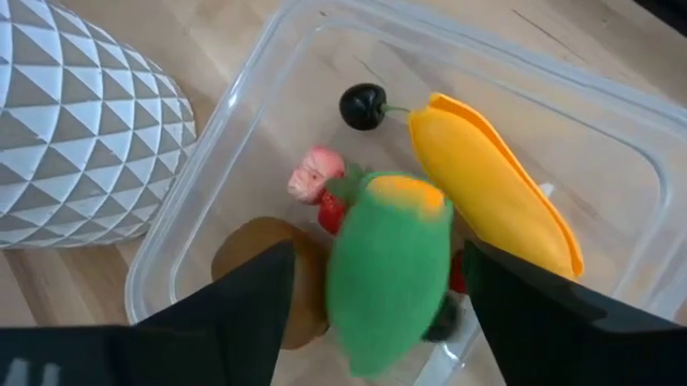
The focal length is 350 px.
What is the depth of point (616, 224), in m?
0.161
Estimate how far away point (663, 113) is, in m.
0.161
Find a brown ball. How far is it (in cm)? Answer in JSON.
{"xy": [261, 235], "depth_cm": 16.2}
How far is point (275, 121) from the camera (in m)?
0.214
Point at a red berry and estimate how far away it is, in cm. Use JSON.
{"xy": [332, 214], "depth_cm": 16.5}
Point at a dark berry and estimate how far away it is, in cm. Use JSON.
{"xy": [363, 105], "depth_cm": 17.7}
